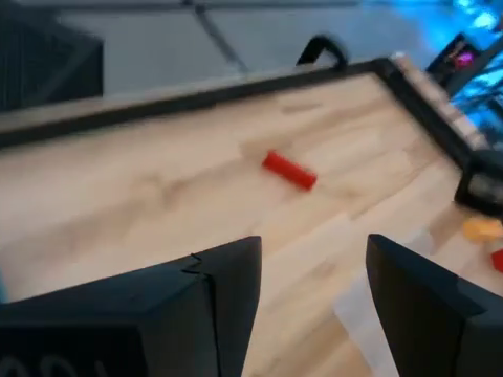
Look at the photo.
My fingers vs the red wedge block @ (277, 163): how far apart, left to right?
Left 0.7 in.
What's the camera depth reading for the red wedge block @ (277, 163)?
18.3 in.
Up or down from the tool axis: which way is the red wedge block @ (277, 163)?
Down.
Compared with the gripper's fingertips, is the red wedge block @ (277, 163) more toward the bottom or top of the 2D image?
Top.
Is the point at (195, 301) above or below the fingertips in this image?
Below.
